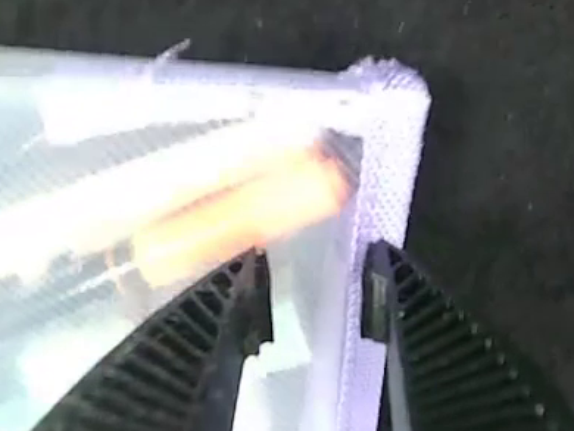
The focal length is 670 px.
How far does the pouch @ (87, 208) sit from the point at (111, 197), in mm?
Approximately 6 mm.

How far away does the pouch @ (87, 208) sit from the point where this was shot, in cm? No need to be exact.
It's about 15 cm away.

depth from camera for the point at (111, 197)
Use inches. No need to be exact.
I'd estimate 6 in.

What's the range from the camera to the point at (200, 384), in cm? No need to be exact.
The point at (200, 384) sits about 10 cm away.

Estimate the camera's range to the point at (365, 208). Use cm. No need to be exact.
Approximately 15 cm.

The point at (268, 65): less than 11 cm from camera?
No

